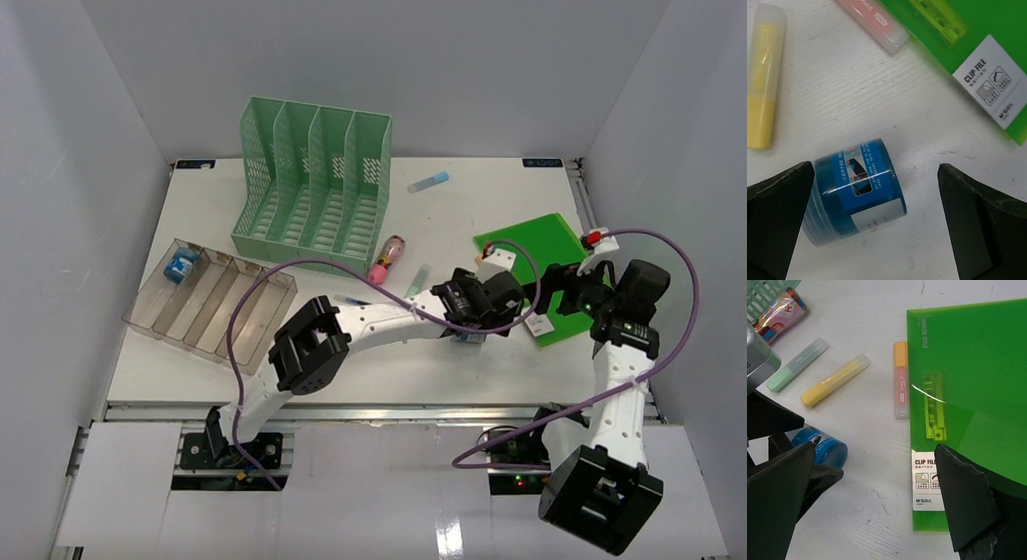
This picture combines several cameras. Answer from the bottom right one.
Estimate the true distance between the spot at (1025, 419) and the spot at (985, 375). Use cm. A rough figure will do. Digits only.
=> 8
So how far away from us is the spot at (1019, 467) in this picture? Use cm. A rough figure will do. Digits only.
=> 27
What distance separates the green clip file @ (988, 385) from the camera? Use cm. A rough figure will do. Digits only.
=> 31
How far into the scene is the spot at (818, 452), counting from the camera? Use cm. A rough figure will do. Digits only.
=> 27
